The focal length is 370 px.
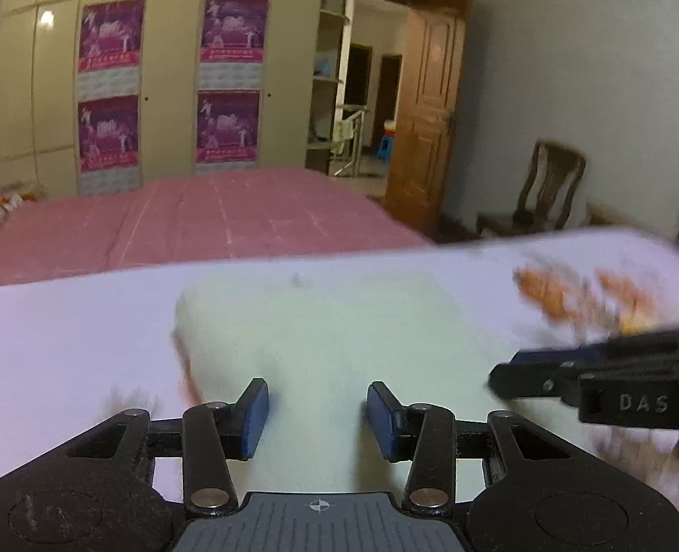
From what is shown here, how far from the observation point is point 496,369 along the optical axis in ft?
0.725

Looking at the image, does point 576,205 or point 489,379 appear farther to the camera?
point 576,205

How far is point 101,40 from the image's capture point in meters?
1.510

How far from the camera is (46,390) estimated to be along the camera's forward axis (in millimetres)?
177

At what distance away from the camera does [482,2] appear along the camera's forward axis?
2.321 m

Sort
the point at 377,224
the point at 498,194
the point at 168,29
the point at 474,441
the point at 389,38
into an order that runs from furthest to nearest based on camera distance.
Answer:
1. the point at 389,38
2. the point at 498,194
3. the point at 168,29
4. the point at 377,224
5. the point at 474,441

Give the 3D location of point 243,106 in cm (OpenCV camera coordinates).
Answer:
(-58.3, -107.1, 212.5)

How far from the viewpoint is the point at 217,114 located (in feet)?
6.809

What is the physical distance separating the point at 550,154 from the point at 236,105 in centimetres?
203.4

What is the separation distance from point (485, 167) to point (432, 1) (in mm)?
1552

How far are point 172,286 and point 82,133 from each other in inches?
83.97

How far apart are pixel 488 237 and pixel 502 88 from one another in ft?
3.898

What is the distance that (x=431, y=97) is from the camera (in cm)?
278.9

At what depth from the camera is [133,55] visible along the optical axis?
165.5cm

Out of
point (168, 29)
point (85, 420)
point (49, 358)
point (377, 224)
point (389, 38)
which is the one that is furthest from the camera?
point (389, 38)

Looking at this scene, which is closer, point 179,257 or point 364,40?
point 179,257

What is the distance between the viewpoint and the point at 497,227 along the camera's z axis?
234.7 centimetres

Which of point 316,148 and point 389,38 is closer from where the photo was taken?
point 316,148

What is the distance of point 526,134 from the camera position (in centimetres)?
229.7

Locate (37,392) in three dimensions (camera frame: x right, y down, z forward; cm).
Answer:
(-19.3, 7.1, 17.3)

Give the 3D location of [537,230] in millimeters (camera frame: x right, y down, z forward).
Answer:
(1316, -321, 2246)

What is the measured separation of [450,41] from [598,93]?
4.078ft

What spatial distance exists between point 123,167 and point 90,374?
2.193 m
